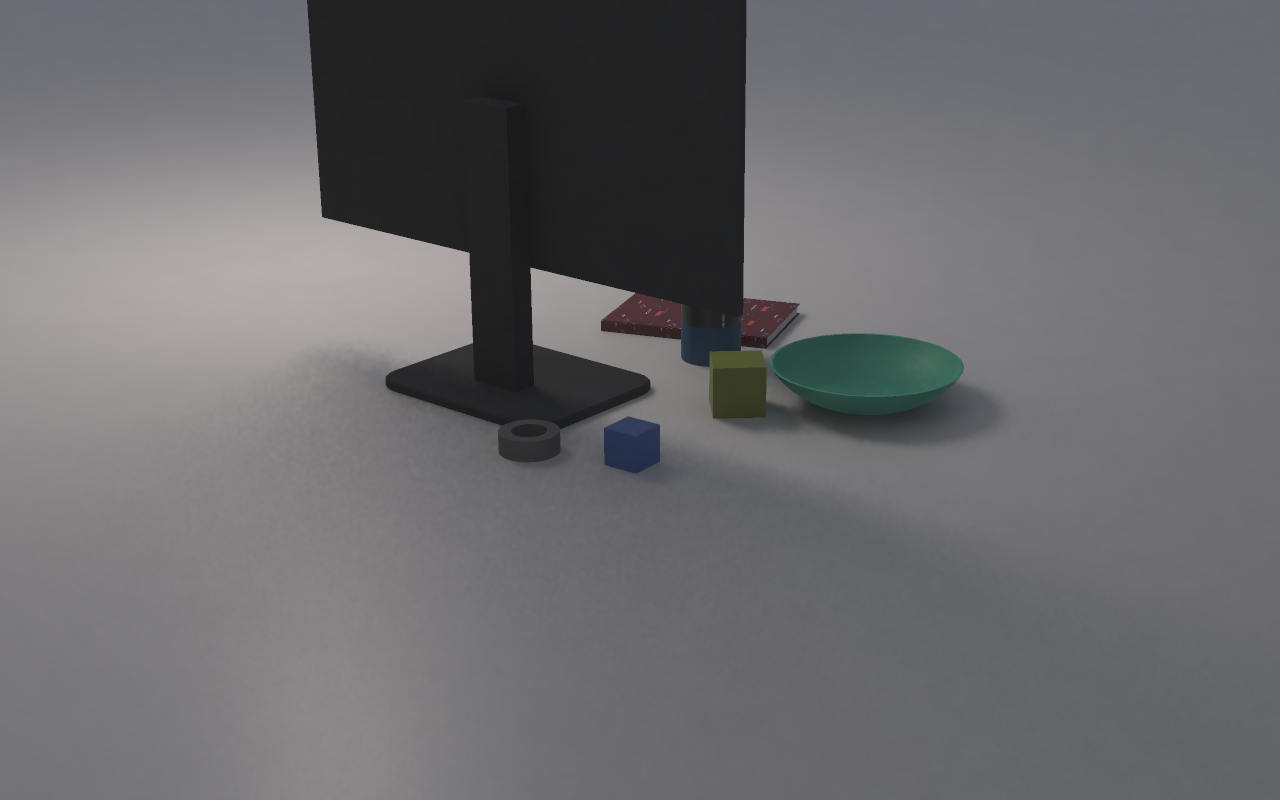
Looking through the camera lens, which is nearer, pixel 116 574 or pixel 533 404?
pixel 116 574

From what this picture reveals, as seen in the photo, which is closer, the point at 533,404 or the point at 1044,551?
the point at 1044,551

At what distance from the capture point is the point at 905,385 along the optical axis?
1.792 meters

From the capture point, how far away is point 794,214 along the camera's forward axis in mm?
2414

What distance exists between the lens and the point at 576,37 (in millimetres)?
1631

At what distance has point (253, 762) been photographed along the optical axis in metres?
1.168

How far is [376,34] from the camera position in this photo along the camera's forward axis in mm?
1797

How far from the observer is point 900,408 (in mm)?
1697

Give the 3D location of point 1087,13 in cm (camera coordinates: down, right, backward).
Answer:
(-81.6, 94.4, -395.5)

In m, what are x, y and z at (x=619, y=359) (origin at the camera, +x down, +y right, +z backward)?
(-0.041, -0.021, -1.883)

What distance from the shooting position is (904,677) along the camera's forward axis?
1.263m

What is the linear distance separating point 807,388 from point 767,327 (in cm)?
25.4

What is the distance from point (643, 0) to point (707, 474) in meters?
0.403

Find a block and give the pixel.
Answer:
[632, 444]

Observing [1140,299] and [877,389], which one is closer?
[877,389]

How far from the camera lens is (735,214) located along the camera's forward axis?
5.147 feet

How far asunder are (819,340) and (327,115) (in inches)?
21.27

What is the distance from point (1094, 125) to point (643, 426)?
1540 mm
